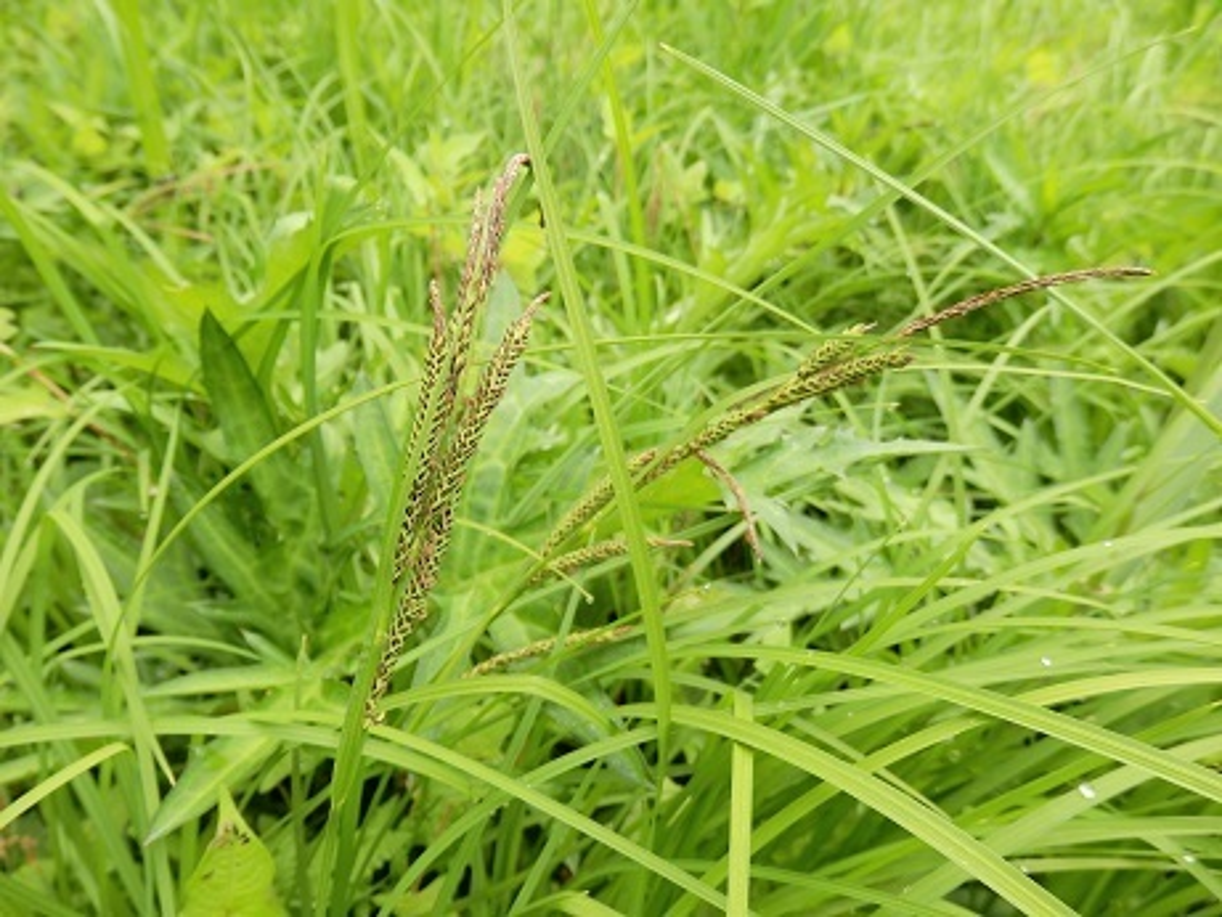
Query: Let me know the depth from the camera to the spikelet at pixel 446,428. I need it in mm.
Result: Somewhere near 320 mm.
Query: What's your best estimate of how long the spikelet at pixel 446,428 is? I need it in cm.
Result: Somewhere around 10.5 cm.
